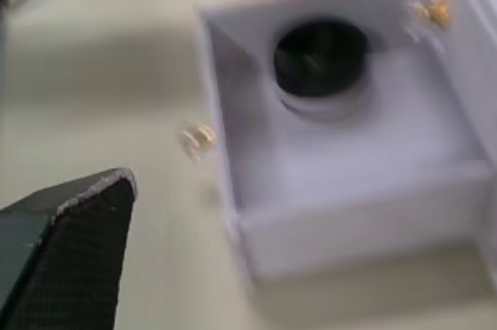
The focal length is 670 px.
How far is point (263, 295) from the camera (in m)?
0.309
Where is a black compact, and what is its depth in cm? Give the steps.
Position in the image: (320, 58)
Edge pixels: (321, 19), (321, 117)
Size in pixels = 117 - 19 = 98 px
Actual size ~ 5.5 cm
Distance = focal length * actual size / size in pixels = 670 * 5.5 / 98 = 37.6 cm
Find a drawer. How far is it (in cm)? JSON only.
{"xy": [492, 91], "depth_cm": 25.5}
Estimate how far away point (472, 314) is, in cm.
29.8
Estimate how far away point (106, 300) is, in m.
0.086
